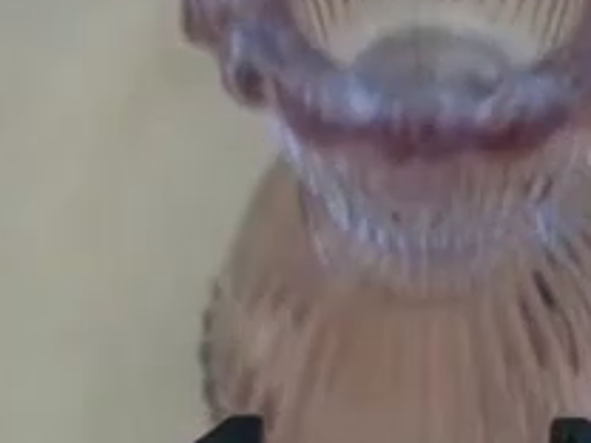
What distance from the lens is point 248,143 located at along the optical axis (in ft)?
0.54

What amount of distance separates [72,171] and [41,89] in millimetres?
20

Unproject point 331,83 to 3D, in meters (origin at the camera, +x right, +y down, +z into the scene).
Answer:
(0.003, -0.012, 0.081)

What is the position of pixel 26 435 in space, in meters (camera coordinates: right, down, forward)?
(-0.042, 0.034, 0.143)

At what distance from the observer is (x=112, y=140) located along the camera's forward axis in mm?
167

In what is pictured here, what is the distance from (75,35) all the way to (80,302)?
5.6cm

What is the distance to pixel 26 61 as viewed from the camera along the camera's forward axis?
178 millimetres

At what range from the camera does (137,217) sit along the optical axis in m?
0.16

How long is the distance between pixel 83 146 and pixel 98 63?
0.059 feet

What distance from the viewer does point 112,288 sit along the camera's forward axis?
0.503 ft

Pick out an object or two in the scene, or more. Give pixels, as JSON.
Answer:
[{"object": "pink ribbed glass holder", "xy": [438, 203]}]

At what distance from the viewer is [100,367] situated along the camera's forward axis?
5.78 inches

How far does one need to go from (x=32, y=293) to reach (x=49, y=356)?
0.01 metres

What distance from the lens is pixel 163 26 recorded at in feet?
0.58

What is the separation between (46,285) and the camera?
155 mm
